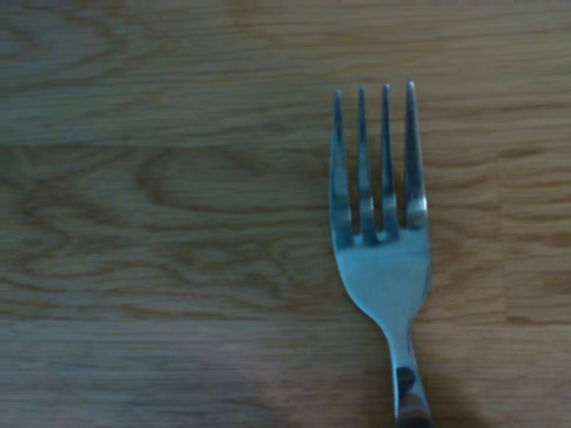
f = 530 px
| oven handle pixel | not visible |
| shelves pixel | shelves not found |
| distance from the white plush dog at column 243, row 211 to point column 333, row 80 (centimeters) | no white plush dog visible |
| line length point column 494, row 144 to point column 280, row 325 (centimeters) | 8.3 |
